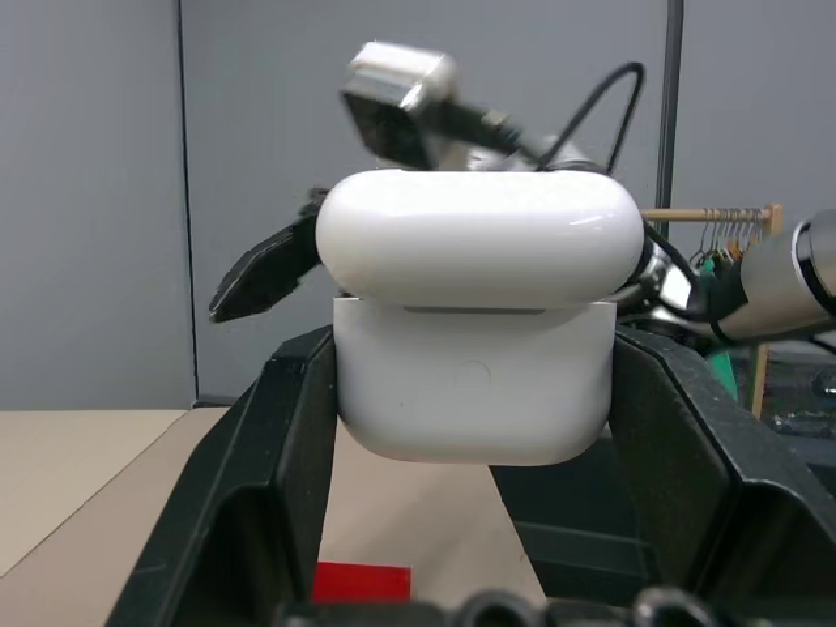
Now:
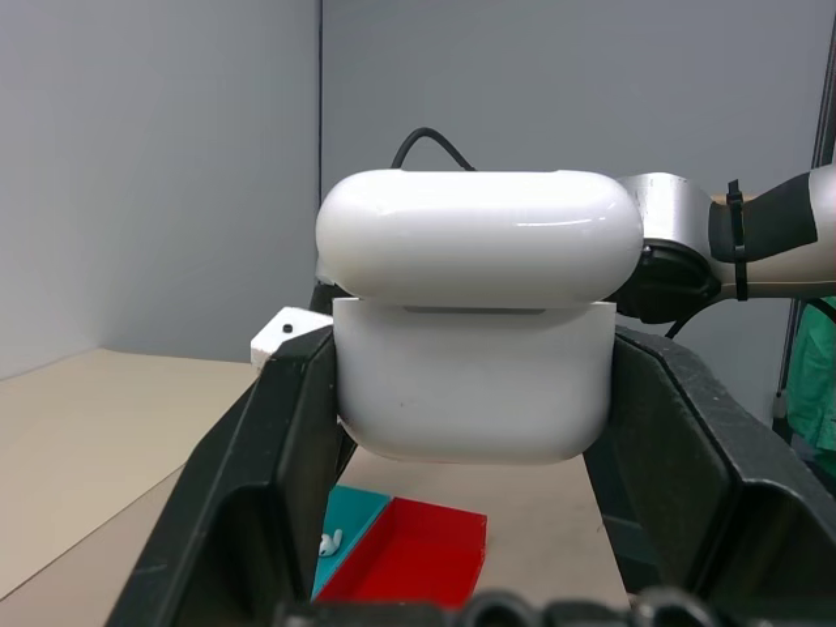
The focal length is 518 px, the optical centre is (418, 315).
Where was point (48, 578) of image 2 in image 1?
out of view
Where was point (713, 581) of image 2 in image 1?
on the gripper
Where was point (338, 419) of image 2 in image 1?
on the gripper
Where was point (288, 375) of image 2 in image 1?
on the gripper
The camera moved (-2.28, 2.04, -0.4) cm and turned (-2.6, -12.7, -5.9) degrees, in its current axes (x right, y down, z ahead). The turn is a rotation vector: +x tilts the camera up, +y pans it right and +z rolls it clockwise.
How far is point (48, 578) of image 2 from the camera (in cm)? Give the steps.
Same point in image 1: out of view, so can't triangulate
Depth ≈ 30.1 cm
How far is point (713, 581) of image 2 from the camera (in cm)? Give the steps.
Same point in image 1: it moves with the camera, so can't triangulate
Depth ≈ 6.5 cm
